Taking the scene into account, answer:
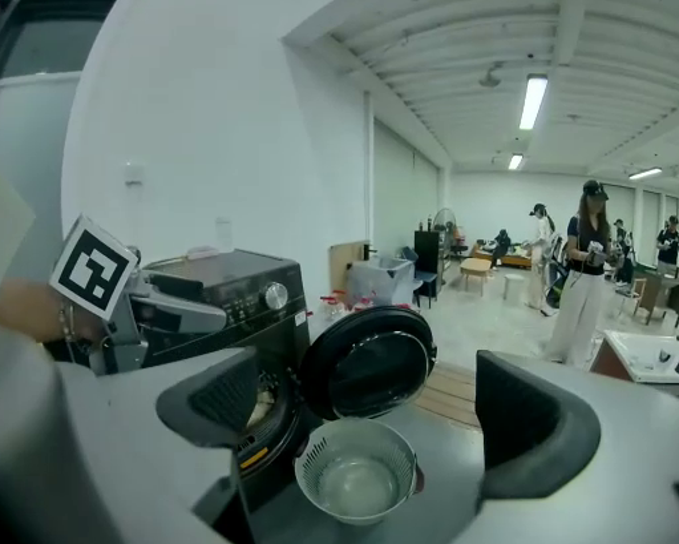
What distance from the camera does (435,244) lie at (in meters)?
2.76

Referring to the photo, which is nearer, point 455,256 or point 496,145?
point 496,145

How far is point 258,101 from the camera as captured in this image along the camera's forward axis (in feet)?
3.39

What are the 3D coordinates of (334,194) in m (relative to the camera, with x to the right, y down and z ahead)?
(-0.058, -0.699, 1.739)

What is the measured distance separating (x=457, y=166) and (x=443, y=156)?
3.251 feet

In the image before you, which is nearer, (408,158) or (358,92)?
(358,92)

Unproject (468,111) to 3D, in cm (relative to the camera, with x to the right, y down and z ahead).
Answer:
(183.7, -236.5, 202.4)

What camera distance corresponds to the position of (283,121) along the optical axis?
1210 millimetres

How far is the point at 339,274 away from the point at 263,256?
51.08 inches

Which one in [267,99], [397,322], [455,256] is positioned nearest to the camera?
[397,322]

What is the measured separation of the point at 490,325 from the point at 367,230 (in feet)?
6.32

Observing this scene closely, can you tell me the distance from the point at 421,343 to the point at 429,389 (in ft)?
2.68

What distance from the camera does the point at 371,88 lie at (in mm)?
1741

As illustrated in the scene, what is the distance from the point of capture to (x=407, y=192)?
323.7cm

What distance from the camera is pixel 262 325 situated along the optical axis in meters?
0.47

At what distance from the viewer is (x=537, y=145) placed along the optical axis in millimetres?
2223

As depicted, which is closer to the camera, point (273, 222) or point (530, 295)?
point (273, 222)

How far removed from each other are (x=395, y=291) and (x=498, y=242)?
4.53 m

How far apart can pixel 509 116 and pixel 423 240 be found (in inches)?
94.45

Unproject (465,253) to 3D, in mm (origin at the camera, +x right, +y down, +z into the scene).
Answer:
(3583, -495, 4987)

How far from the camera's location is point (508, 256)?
13.335 feet

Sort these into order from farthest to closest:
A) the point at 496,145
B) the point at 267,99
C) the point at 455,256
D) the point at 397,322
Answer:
the point at 455,256
the point at 496,145
the point at 267,99
the point at 397,322

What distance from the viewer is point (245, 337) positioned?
0.44 metres
